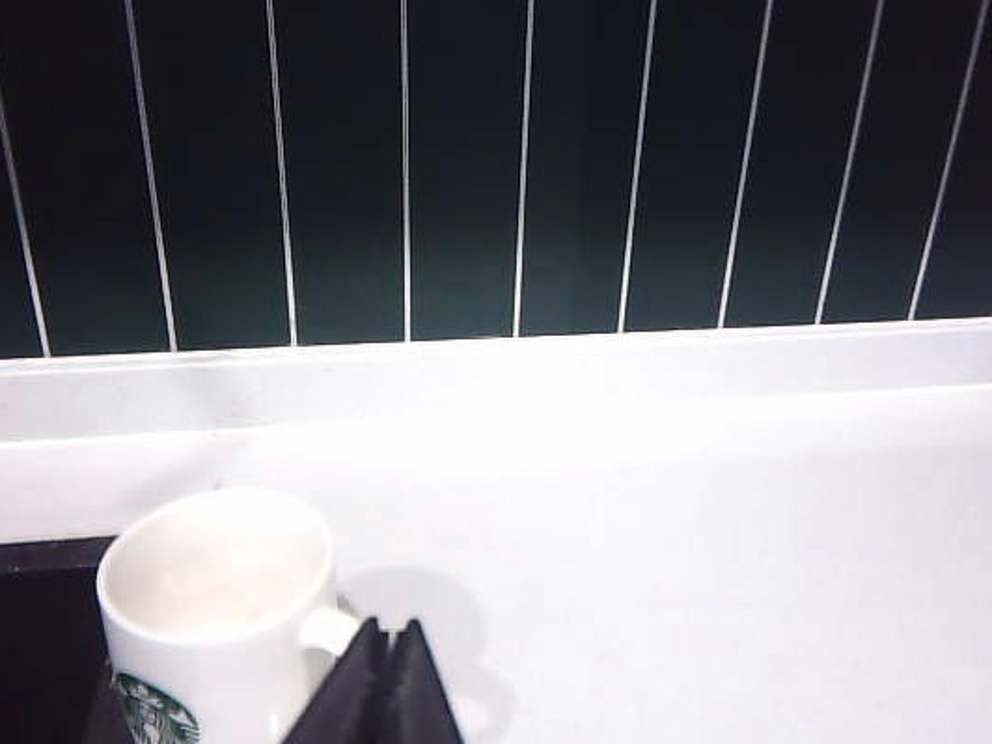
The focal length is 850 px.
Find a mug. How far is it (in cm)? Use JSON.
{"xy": [215, 588], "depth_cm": 35.9}
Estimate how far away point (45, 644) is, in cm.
41.5
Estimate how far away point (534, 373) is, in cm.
60.1
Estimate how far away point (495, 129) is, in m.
0.539
